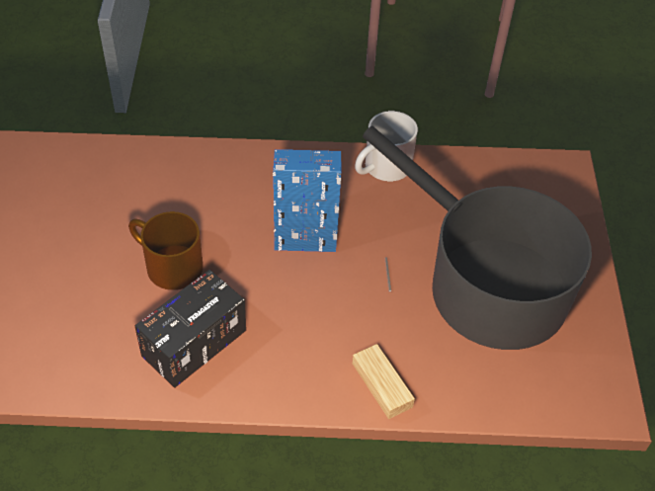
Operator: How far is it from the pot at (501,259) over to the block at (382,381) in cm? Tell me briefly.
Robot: Roughly 29 centimetres in a straight line.
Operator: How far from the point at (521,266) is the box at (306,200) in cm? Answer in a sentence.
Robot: That's roughly 33 centimetres.
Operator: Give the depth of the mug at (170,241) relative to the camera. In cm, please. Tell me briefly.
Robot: About 139 centimetres from the camera.
